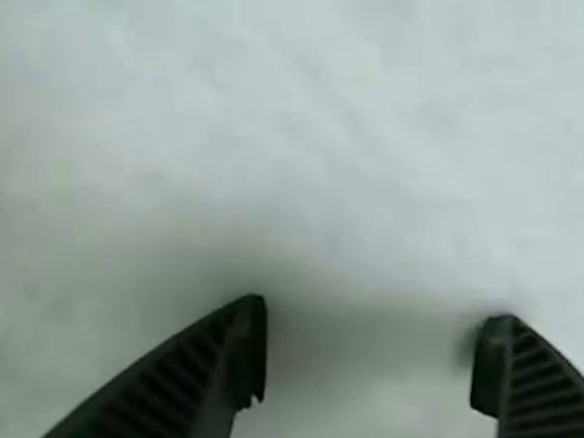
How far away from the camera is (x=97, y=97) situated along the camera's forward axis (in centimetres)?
10.6

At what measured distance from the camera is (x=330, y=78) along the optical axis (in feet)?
0.34

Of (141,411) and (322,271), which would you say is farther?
(322,271)

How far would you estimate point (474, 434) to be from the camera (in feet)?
0.44

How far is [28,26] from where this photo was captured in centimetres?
10.2

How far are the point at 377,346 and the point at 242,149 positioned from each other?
0.04m

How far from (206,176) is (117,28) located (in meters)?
0.03

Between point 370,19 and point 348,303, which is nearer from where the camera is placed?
point 370,19

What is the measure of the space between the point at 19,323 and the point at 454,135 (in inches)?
3.27

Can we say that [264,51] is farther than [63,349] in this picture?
No

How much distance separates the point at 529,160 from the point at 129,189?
0.06 meters

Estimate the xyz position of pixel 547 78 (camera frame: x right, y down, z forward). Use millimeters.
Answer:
(37, -21, 103)

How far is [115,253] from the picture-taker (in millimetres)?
119

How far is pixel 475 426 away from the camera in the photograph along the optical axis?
0.13 metres

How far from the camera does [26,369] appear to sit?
0.431 ft

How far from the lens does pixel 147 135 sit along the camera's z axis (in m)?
0.11

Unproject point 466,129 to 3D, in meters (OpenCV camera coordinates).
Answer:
(0.027, -0.014, 0.106)

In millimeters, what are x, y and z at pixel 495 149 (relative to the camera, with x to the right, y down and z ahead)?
(31, -11, 108)

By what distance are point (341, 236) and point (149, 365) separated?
37mm

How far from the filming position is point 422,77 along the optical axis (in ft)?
0.34
